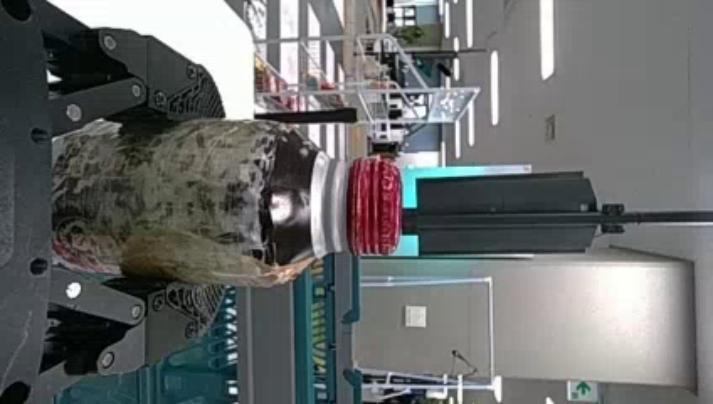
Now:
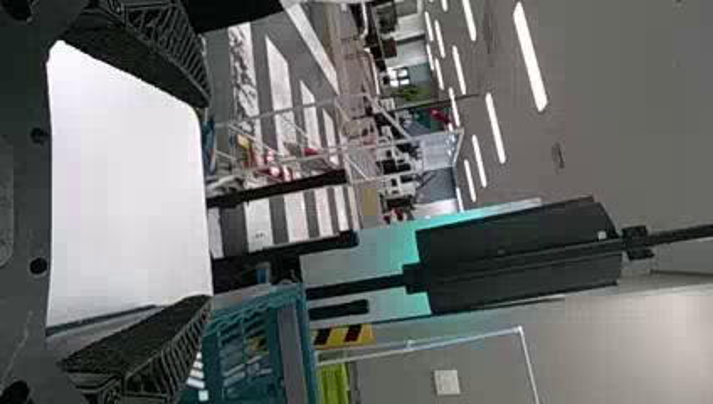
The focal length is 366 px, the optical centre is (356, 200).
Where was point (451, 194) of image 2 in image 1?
[436, 147]
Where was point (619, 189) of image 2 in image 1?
[600, 168]
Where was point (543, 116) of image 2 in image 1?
[546, 86]
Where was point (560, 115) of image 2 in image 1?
[562, 88]
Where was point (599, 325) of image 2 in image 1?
[557, 285]
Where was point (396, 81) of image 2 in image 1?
[400, 20]
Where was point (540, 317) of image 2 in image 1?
[506, 270]
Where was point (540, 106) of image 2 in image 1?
[545, 75]
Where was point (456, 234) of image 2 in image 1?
[454, 188]
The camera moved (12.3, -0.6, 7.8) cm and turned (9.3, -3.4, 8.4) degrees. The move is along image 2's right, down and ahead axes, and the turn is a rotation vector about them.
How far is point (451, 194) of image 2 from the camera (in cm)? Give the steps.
In image 1: (436, 147)
Lens distortion: small
With the camera's turn undone = (436, 147) rotated by (-9.3, 3.4, -8.4) degrees = (454, 194)
Disparity in x = 454 - 451 = 3 px, too small to triangulate
Depth ≈ 935.5 cm
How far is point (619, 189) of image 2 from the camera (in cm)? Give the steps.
In image 1: (600, 168)
Lens distortion: small
With the camera's turn undone = (600, 168) rotated by (-9.3, 3.4, -8.4) degrees = (627, 189)
Disparity in x = 627 - 619 = 8 px, too small to triangulate
Depth ≈ 286.9 cm
